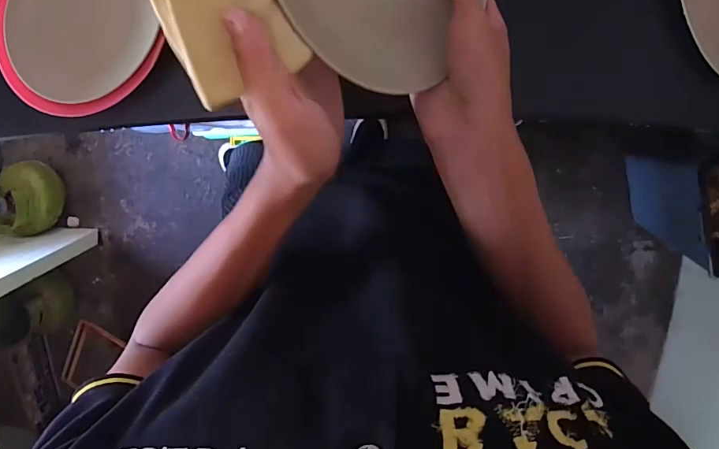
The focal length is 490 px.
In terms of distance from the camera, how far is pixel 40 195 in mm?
1372

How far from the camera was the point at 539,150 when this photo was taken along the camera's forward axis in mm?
1476

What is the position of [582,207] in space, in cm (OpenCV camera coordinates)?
(78.7, -5.4, 157.6)

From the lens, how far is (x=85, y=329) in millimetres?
1654

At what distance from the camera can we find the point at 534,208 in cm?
32.9

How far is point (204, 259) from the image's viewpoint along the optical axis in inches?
13.94

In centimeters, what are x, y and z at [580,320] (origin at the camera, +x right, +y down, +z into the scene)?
(19.0, 8.0, 37.6)

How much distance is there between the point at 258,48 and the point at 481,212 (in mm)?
191

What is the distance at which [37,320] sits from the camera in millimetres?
1360

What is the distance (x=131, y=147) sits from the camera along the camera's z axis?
1490 mm

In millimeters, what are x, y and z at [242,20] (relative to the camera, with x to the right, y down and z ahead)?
(-51, -95, 205)

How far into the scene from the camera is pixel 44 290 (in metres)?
1.494

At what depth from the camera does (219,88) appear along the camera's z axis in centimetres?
22.5
